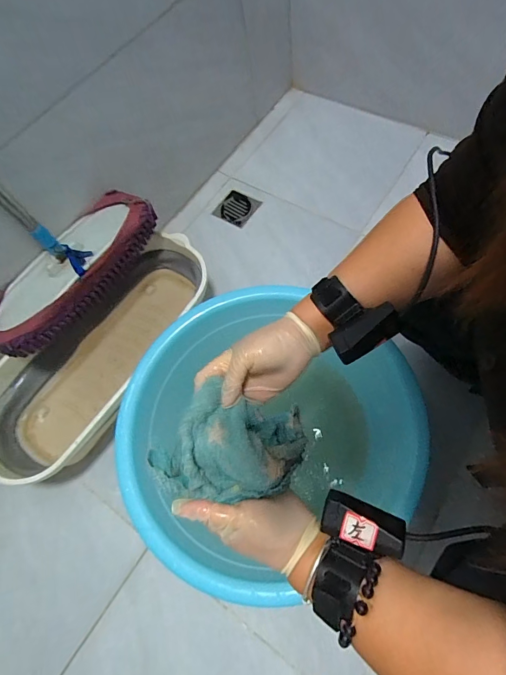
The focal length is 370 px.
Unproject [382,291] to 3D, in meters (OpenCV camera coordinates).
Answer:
(0.131, -0.047, 0.365)

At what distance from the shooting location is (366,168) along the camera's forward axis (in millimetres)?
961

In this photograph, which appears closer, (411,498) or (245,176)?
(411,498)

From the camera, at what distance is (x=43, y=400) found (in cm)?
80.2

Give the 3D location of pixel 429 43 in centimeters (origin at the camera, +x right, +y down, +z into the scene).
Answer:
(41.6, -69.0, 83.8)

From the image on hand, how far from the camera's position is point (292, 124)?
104.4 cm

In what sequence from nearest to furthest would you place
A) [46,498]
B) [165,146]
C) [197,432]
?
[197,432]
[46,498]
[165,146]

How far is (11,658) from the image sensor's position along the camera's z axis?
61.6cm

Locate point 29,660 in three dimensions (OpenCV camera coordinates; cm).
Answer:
(-35.0, 50.7, 61.5)

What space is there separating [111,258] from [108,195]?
15.0 centimetres

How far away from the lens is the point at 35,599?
65.7 centimetres

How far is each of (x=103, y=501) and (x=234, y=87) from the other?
3.222ft

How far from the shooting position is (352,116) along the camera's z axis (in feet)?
3.35

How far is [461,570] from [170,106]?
932 mm

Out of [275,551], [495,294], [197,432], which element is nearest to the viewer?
[495,294]

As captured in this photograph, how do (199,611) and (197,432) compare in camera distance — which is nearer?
(197,432)

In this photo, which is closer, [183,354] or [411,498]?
[411,498]

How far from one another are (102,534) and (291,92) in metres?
1.18

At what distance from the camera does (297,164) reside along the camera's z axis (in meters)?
1.02

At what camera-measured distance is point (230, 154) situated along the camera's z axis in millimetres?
1011

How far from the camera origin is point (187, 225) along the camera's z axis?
0.96 meters

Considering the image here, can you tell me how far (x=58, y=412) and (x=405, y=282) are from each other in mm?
732

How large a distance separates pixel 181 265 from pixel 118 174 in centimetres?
22.5
